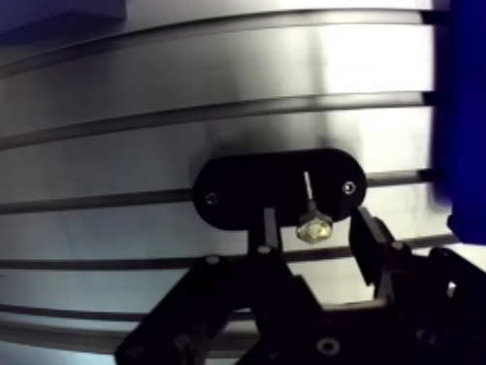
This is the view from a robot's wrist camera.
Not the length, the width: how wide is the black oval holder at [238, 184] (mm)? 43 millimetres
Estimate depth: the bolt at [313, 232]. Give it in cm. 18.0 centimetres
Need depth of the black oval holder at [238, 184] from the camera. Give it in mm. 217 millimetres
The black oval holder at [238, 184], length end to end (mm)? 105 millimetres
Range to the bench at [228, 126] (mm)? 216 millimetres
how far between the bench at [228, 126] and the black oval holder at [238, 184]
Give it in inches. 1.4 inches
